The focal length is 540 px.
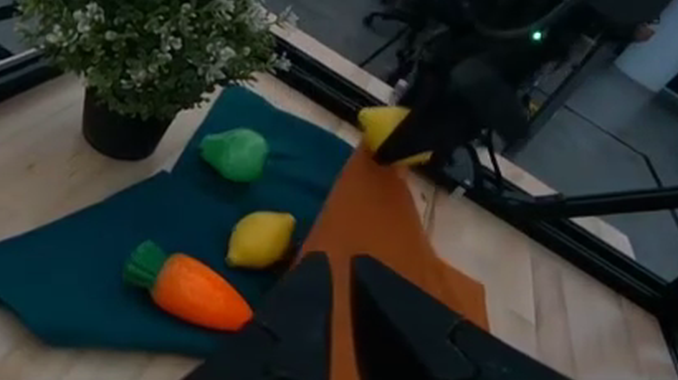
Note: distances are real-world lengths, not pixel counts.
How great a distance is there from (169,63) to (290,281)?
27.8 centimetres

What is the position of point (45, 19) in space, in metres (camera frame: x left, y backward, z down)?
(0.182, -0.315, -0.106)

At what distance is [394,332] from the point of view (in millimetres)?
76

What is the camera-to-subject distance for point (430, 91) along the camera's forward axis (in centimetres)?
39.6

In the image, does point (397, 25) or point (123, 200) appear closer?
point (123, 200)

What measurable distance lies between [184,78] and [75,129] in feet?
0.520

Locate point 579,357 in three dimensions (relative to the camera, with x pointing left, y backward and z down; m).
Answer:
(-0.241, -0.560, 0.170)

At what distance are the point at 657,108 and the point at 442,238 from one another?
574.5 centimetres

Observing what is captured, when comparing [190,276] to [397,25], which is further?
[397,25]

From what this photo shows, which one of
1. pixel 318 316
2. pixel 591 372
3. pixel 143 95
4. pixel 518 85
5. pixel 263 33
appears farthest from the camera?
pixel 591 372

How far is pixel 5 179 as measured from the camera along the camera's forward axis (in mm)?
366

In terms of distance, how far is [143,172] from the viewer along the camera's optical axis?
1.450ft

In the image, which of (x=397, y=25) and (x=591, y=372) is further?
(x=397, y=25)

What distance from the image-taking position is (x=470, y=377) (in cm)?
6.2

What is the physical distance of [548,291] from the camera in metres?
0.626

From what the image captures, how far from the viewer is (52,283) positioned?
1.029 feet

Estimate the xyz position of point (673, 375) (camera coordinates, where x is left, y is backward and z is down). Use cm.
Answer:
(-37.2, -62.6, 20.8)

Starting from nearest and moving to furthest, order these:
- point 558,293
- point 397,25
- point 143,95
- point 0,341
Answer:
point 0,341 → point 143,95 → point 558,293 → point 397,25

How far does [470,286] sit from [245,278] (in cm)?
24.4

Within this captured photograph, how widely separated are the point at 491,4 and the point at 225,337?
291 mm

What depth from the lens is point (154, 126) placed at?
43.1 cm

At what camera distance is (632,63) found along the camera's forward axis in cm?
550.4

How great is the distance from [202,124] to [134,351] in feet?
0.867
